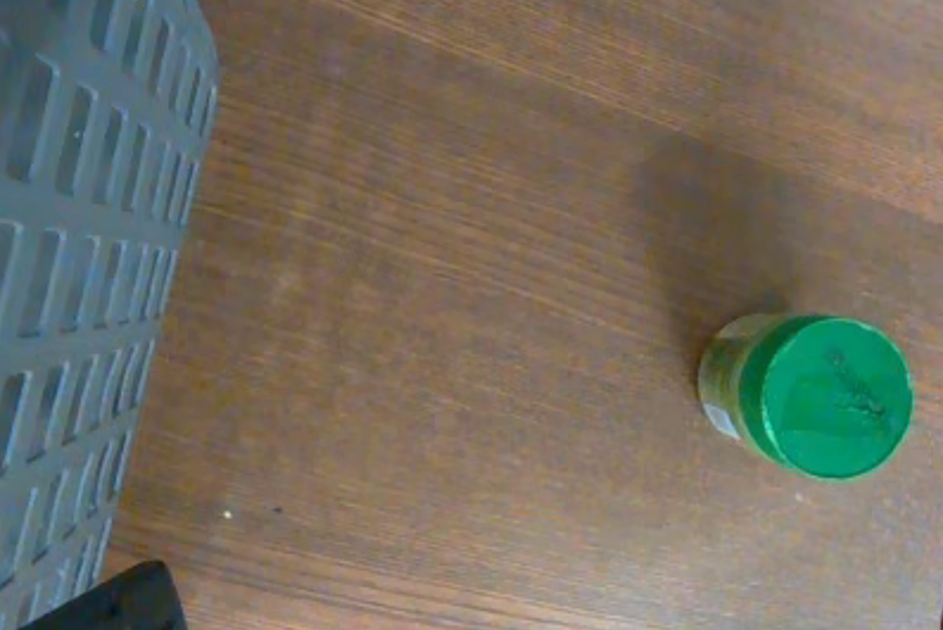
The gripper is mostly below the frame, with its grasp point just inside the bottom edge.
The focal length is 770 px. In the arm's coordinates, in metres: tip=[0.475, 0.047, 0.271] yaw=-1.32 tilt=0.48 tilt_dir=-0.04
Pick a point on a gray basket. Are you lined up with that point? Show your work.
Gray basket: at (15, 67)
Where the gripper would land: (479, 399)
Gap right in the picture ≈ -0.105 m
Gap up in the picture ≈ 0.088 m
Picture right, in the arm's axes = (cos(yaw), sin(yaw)) = (cos(-1.32), sin(-1.32)) = (0.248, -0.969)
Picture up, in the arm's axes = (-sin(yaw), cos(yaw)) = (0.969, 0.248)
Move = gap right · picture right + gap up · picture up = -0.105 · (0.248, -0.969) + 0.088 · (0.969, 0.248) = (0.059, 0.124) m
New position = tip + move = (0.475, 0.047) + (0.059, 0.124) = (0.534, 0.171) m
Distance to move = √(0.059² + 0.124²) = 0.137 m
Lined up (within 0.02 m)? 0.137 ≥ 0.02, so no
